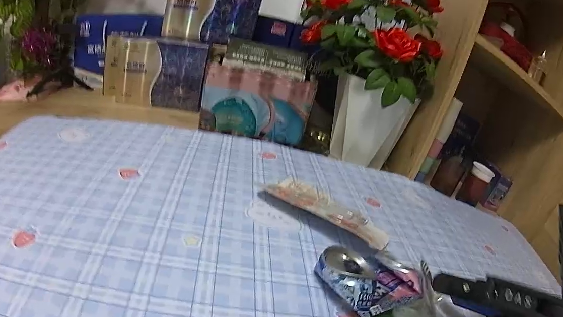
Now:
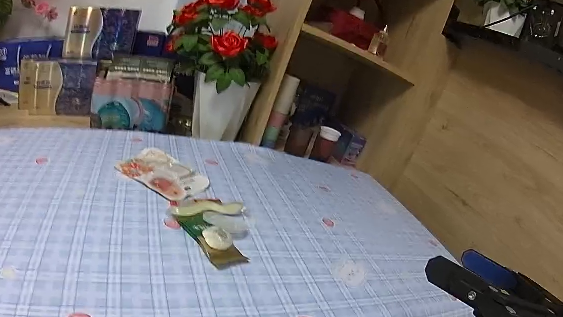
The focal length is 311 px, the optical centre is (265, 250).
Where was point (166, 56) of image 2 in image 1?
[298, 48]
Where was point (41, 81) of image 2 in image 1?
[133, 64]
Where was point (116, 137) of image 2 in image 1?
[239, 148]
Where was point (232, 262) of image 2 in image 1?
out of view
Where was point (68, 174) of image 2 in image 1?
[173, 203]
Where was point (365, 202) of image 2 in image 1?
[524, 269]
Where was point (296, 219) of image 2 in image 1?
hidden
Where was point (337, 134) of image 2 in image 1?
[490, 175]
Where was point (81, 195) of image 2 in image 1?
[198, 247]
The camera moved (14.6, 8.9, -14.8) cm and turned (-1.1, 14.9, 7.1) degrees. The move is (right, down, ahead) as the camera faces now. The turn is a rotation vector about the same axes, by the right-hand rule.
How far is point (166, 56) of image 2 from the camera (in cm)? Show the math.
Match in image 1: (298, 48)
Lens distortion: too large to triangulate
Depth ≈ 76.9 cm
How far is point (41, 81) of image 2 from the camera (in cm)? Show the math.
Match in image 1: (133, 64)
Lens distortion: too large to triangulate
Depth ≈ 60.7 cm
